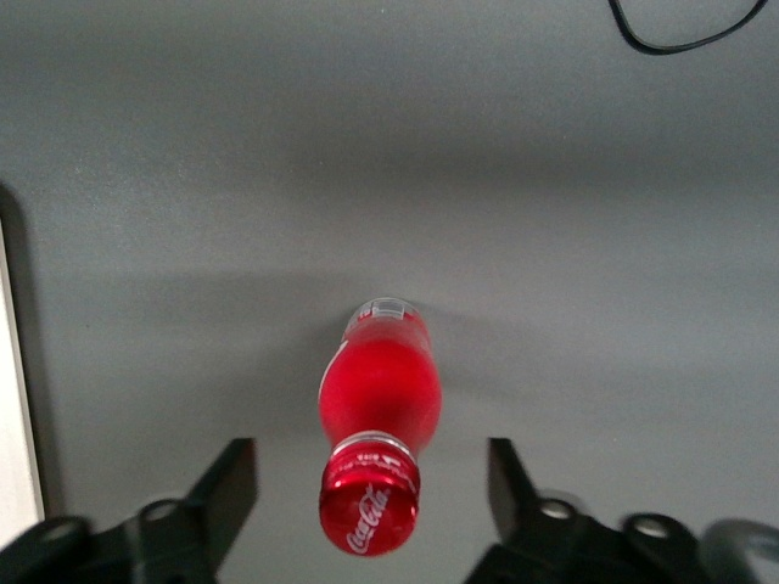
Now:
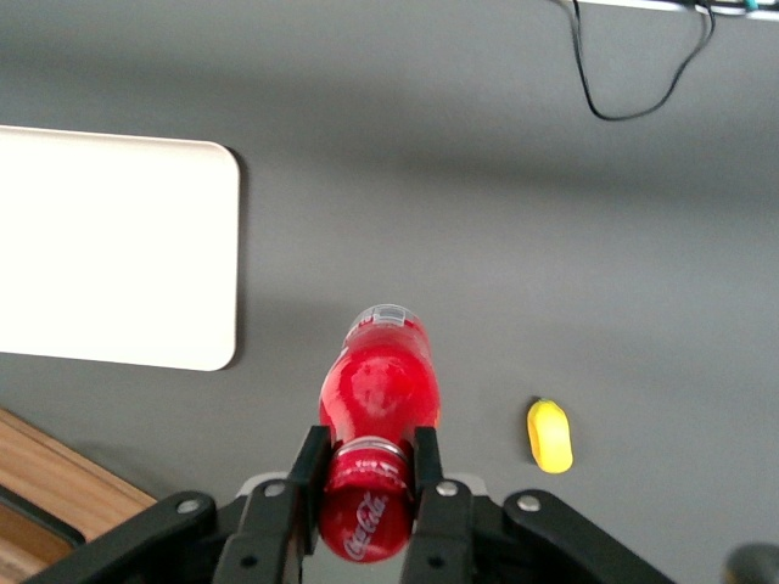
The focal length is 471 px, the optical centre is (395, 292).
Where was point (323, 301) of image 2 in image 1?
[183, 417]
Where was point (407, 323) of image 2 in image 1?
moved
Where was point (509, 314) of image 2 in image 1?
[514, 405]
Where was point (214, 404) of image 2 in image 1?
out of view
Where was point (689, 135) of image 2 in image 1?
out of view
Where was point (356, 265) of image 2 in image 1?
[231, 350]
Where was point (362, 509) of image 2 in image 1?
moved
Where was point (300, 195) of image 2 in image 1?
[111, 236]
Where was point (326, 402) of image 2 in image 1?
moved
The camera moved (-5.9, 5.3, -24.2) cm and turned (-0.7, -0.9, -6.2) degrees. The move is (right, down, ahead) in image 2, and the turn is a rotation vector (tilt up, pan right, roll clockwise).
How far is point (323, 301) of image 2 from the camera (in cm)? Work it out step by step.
Match in image 1: (183, 417)
Lens distortion: small
With the camera's turn undone = (183, 417) rotated by (0.7, 0.9, 6.2) degrees = (181, 387)
Parallax in x = 181 - 323 = -142 px
Pixels from centre = 181 - 395 = -214 px
Depth = (focal length * move right - pixels from centre * move ahead) / parallax = (471 * (-5.9) - (-214) * (-24.2)) / (-142) = (-2778.9 - 5178.8) / (-142) = -7957.7 / (-142) = 56.0 cm
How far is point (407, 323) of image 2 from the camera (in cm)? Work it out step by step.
Match in image 1: it moved, so can't triangulate
Depth ~ 21.9 cm
